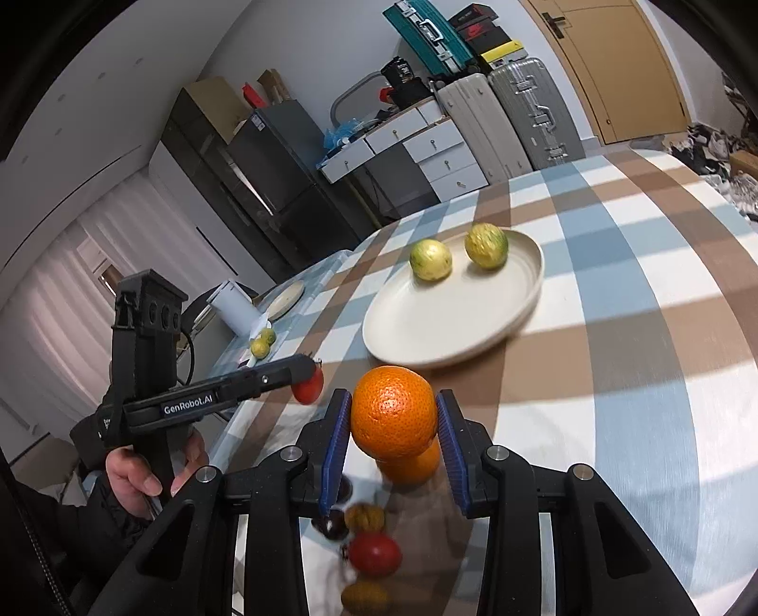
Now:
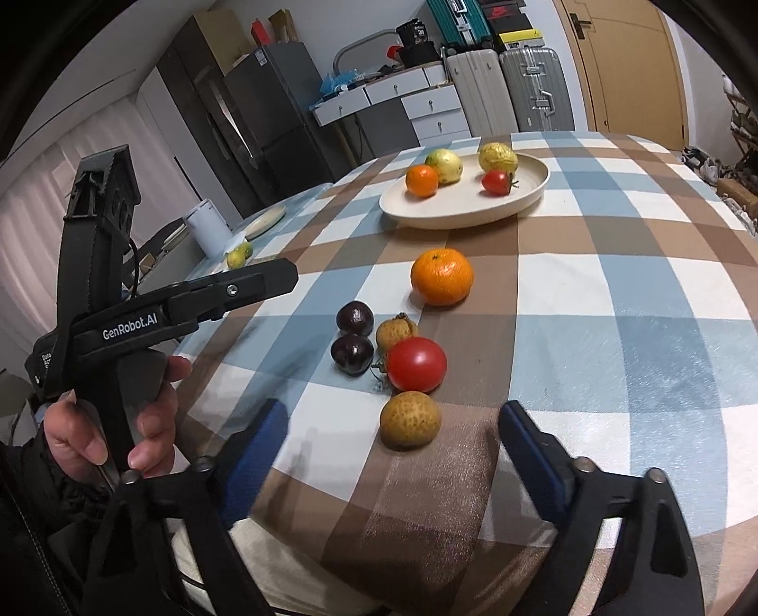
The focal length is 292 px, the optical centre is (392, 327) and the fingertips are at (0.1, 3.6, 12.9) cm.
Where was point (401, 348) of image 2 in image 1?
[362, 541]
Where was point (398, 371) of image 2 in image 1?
[359, 560]
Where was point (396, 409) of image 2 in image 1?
[351, 597]
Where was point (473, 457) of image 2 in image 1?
out of view
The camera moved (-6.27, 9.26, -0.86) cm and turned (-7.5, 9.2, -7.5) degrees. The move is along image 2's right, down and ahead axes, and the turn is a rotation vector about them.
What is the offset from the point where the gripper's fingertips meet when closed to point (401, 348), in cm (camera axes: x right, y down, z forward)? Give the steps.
Match in image 1: (362, 541)
Lens distortion: too large to triangulate
Depth ≈ 15.0 cm
Right of the camera = (x − centre x) × depth / focal length = (401 − 392) × 15.0 / 292 = 0.5 cm
Down from the camera = (y − centre y) × depth / focal length = (348 − 327) × 15.0 / 292 = 1.1 cm
Offset = (right, down, depth) − fingertips = (0.5, 1.1, 15.0) − (0.1, 3.6, 12.9) = (0.4, -2.5, 2.1) cm
Between the fingers? no
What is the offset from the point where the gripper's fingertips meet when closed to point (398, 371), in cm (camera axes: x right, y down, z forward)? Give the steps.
Match in image 1: (359, 560)
Lens distortion: too large to triangulate
Depth ≈ 14.7 cm
Right of the camera = (x − centre x) × depth / focal length = (398 − 392) × 14.7 / 292 = 0.3 cm
Down from the camera = (y − centre y) × depth / focal length = (371 − 327) × 14.7 / 292 = 2.2 cm
Offset = (right, down, depth) − fingertips = (0.3, 2.2, 14.7) − (0.1, 3.6, 12.9) = (0.2, -1.4, 1.8) cm
Between the fingers? no
